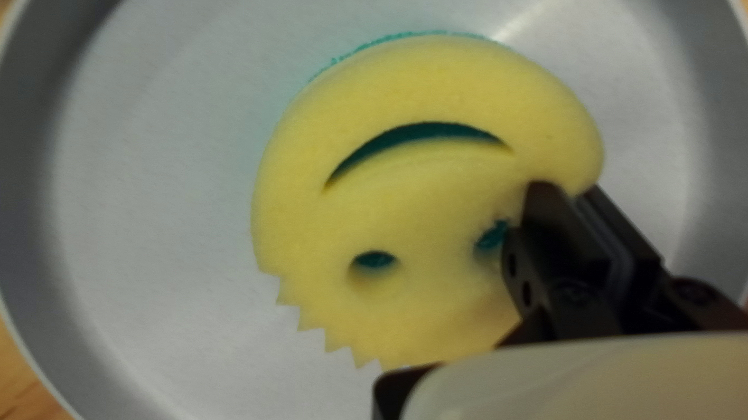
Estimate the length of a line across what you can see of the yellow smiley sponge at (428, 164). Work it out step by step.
Actual span: about 10.2 cm
Edges: (326, 348), (497, 43)
Span in pixels = sqrt((497 - 326)^2 + (348 - 43)^2) = 350 px
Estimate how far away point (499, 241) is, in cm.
16.1
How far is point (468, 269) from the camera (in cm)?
16.1
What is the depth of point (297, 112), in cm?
13.9
